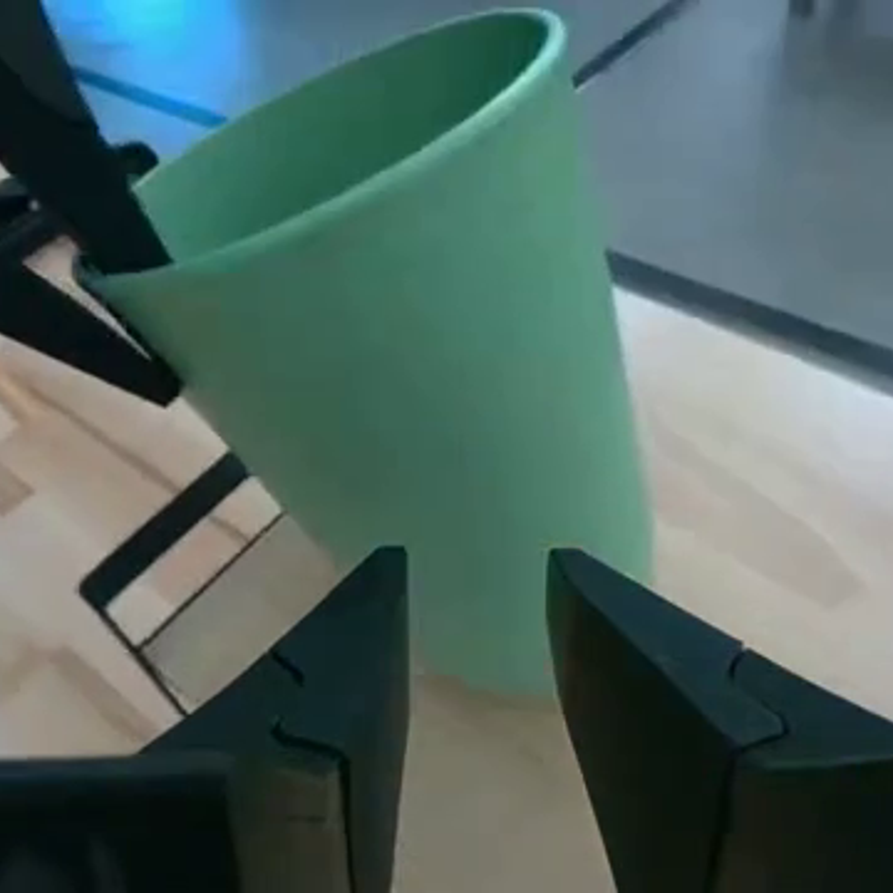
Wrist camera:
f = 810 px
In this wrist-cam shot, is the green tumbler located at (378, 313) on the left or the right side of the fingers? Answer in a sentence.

The green tumbler located at (378, 313) is positioned to the gripper's left.

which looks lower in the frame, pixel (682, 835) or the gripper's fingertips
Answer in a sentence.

In the frame, pixel (682, 835) appears lower than the gripper's fingertips.

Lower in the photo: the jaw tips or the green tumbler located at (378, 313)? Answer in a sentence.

In the photo, the jaw tips appear lower than the green tumbler located at (378, 313).

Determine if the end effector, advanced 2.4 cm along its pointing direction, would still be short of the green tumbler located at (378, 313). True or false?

False

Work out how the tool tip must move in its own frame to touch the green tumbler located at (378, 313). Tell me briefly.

Move 1.6 cm left, 3.5 cm up and 1.0 cm forward.

